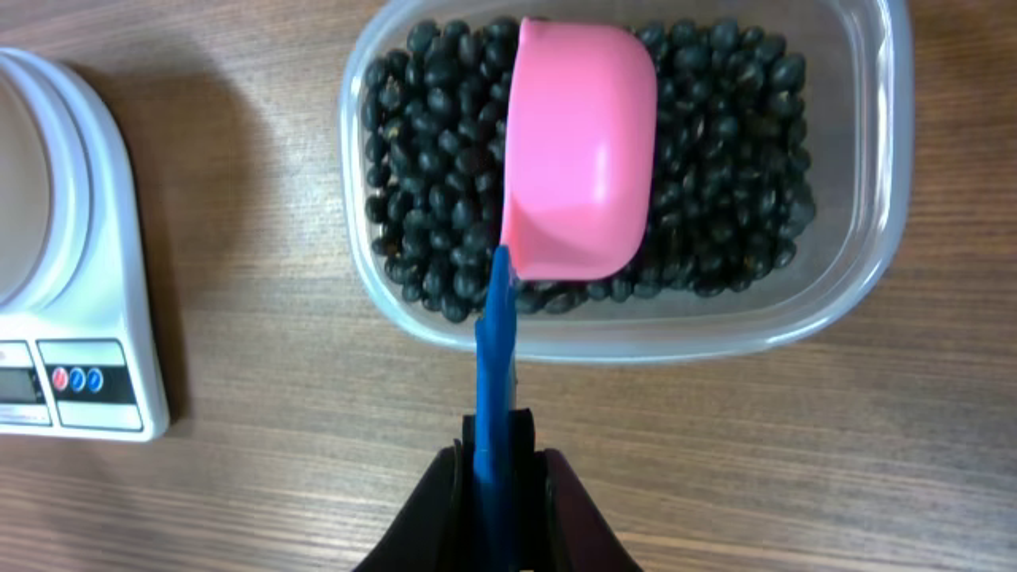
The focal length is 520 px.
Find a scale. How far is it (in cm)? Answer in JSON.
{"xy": [83, 391], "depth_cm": 29.1}
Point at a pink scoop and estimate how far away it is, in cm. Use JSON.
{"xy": [580, 126], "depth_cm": 12.8}
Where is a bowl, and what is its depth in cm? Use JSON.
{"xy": [849, 34], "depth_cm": 13.2}
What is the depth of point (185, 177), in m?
0.279
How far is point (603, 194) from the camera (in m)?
0.130
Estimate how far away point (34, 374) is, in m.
0.299
